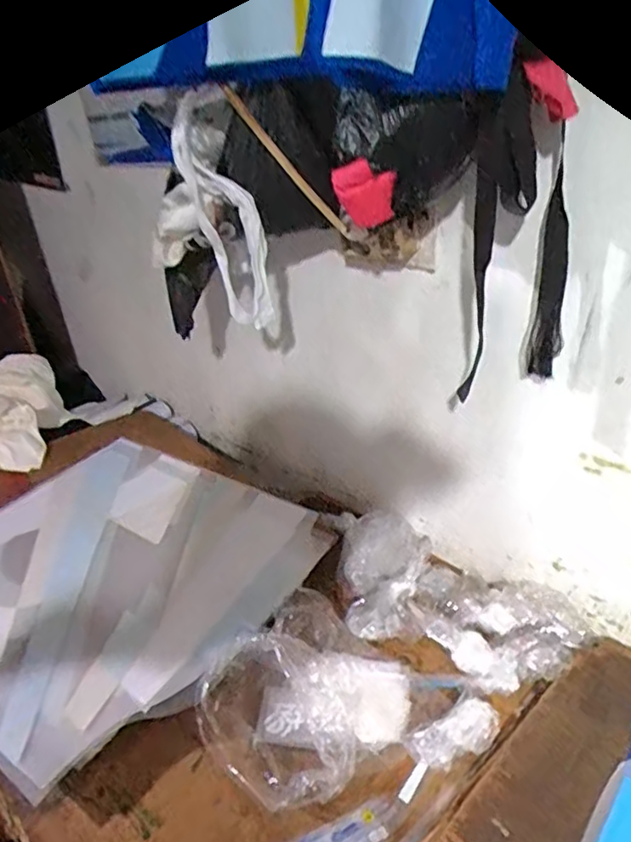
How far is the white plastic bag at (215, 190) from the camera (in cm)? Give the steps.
Opposite edges: (203, 85), (239, 324)
Actual size: about 27.5 cm
Size in pixels = sqrt((239 - 203)^2 + (324 - 85)^2) = 242 px
Focal length: about 620 px
Depth = focal length * actual size / size in pixels = 620 * 27.5 / 242 = 70.5 cm
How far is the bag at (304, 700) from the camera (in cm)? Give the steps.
Opposite edges: (228, 772), (371, 647)
Actual size: about 21.1 cm
Size in pixels = sqrt((371 - 228)^2 + (772 - 647)^2) = 190 px
Depth = focal length * actual size / size in pixels = 620 * 21.1 / 190 = 68.9 cm
